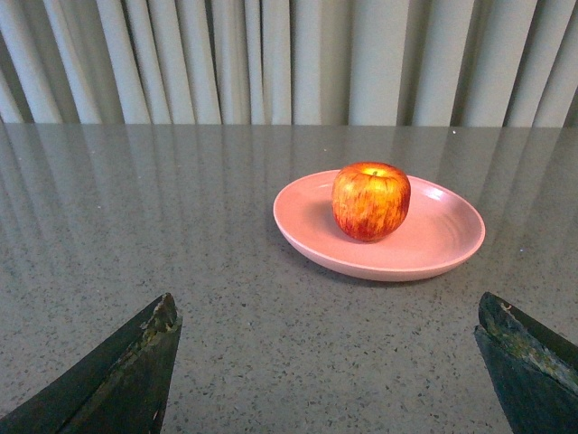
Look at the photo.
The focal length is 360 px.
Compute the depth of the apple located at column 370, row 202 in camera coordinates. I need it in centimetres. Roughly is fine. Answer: 30
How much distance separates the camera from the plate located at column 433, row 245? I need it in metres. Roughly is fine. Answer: 0.33
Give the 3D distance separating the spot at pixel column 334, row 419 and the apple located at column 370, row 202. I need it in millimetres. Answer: 166
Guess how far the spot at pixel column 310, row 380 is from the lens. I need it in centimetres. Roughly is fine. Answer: 21
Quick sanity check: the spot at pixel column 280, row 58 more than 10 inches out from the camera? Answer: Yep
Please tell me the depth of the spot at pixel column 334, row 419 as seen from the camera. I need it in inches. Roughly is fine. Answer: 7
